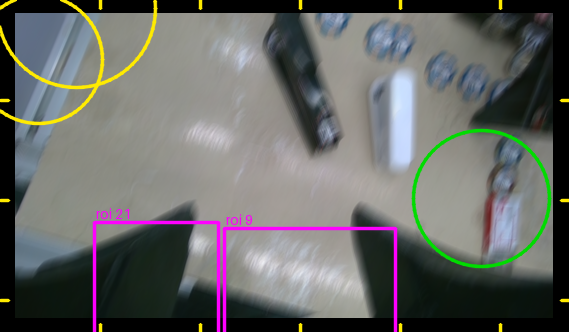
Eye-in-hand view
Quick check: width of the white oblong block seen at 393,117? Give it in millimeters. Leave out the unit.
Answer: 50
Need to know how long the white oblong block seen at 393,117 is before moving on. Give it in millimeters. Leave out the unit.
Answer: 99
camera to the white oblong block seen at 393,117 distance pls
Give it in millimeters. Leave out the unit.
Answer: 289
